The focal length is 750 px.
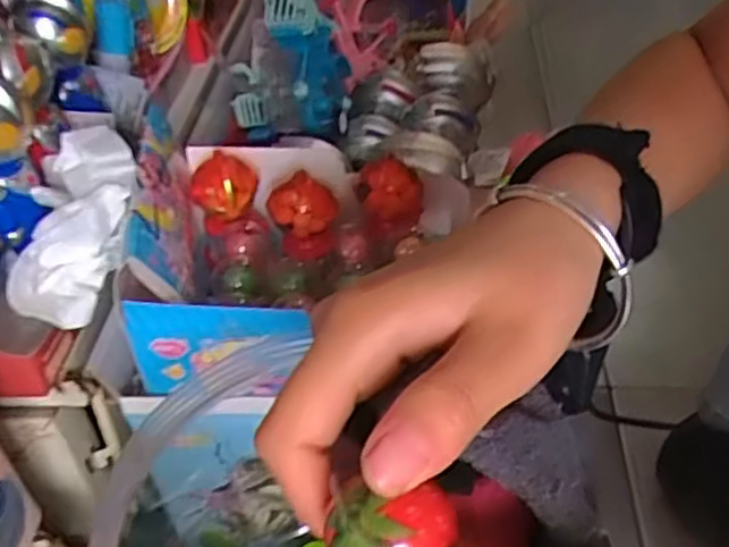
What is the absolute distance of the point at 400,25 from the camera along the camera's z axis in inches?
33.04

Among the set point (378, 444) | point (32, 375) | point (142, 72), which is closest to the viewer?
point (378, 444)

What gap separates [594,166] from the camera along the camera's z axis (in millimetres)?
259

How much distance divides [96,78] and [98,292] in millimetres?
199

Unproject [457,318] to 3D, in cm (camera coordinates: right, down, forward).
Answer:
(2.4, 1.2, 19.6)

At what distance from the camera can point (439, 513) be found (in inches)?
6.75

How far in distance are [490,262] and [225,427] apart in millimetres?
293

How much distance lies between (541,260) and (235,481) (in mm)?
344

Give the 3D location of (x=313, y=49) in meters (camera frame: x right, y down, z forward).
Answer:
(-0.042, -0.186, 0.627)

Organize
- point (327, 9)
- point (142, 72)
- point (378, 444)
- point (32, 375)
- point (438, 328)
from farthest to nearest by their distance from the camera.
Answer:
point (327, 9) → point (142, 72) → point (32, 375) → point (438, 328) → point (378, 444)

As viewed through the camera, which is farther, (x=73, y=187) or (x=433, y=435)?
(x=73, y=187)

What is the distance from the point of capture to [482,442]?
185mm

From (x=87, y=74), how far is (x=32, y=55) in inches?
2.69

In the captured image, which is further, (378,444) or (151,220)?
(151,220)

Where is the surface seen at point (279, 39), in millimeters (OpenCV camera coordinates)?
(-67, -185, 597)

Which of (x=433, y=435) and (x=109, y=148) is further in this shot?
(x=109, y=148)

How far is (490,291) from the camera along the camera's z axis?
0.651 feet

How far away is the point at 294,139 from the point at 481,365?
0.47m

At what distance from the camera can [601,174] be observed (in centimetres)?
25.8

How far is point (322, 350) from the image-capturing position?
0.20 meters

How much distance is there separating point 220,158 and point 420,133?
21.5 cm

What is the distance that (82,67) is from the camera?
0.51 m

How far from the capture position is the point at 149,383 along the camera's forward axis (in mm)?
439
